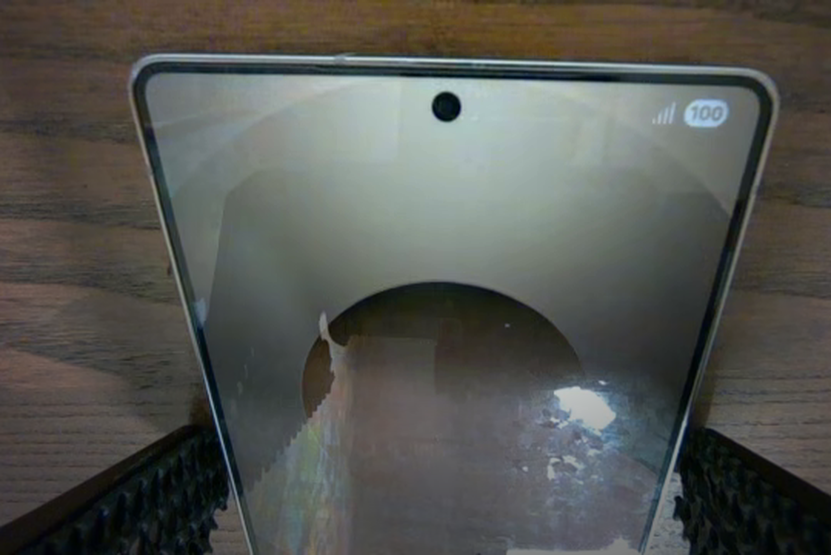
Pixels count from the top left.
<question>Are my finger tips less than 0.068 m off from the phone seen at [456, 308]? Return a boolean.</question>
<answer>True</answer>
